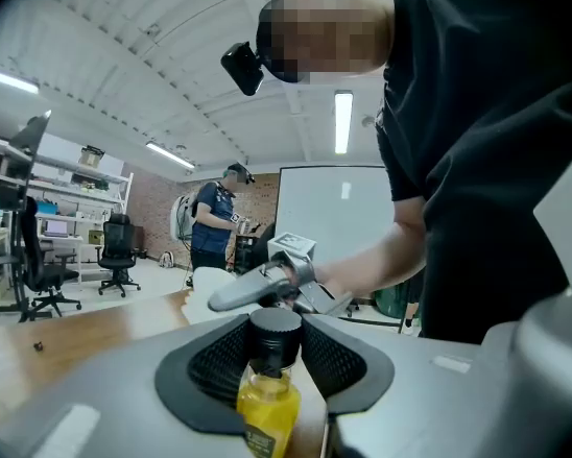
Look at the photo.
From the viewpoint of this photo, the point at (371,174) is 50 inches away.
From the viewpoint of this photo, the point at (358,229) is 49 inches away.
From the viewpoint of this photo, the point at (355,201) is 51 inches away.
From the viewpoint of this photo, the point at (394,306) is 82 inches away.
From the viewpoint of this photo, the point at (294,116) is 79 inches away.
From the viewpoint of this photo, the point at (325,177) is 56 inches away.
